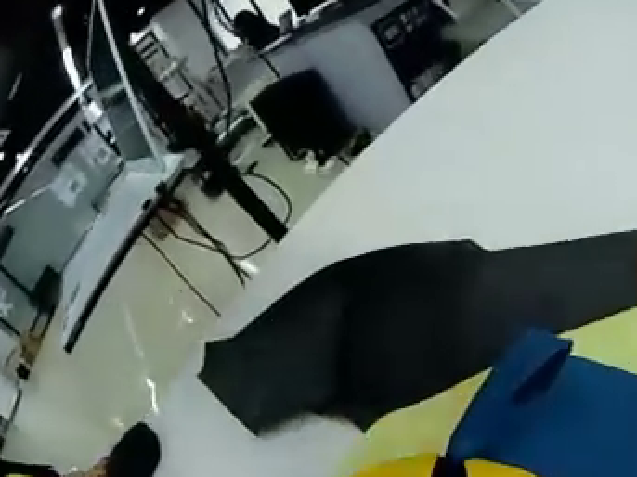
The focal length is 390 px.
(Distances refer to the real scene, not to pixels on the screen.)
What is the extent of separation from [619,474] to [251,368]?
0.262 metres

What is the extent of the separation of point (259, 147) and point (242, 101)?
125.6 cm

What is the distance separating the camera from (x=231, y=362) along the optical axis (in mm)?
321

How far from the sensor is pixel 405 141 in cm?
42.4

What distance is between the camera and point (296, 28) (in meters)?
2.467

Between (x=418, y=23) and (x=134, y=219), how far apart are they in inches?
74.97

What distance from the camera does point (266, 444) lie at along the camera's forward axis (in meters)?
0.254

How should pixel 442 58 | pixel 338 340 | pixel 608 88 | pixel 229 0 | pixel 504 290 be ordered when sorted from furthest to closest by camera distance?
pixel 229 0 > pixel 442 58 > pixel 608 88 > pixel 338 340 > pixel 504 290

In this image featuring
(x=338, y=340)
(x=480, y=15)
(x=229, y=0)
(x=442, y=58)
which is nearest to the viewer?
(x=338, y=340)

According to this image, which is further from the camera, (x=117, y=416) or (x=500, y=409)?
(x=117, y=416)

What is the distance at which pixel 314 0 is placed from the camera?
7.679 ft

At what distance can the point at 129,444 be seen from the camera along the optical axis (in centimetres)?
33.6

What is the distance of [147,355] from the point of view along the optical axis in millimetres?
2299

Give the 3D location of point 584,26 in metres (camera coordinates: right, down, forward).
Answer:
(0.353, -0.331, 0.417)

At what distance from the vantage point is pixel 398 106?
1.999 metres

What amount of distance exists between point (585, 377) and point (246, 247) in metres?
2.272

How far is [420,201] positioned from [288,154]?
8.042 ft

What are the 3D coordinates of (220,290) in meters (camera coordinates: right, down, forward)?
(-0.579, 0.281, 2.211)

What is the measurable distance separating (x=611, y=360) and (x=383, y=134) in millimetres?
378

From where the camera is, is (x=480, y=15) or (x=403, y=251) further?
(x=480, y=15)

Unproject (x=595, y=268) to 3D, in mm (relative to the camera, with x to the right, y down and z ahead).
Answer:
(158, 15, 185)

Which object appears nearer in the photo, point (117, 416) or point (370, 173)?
point (370, 173)

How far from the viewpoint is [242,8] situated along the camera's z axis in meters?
5.009
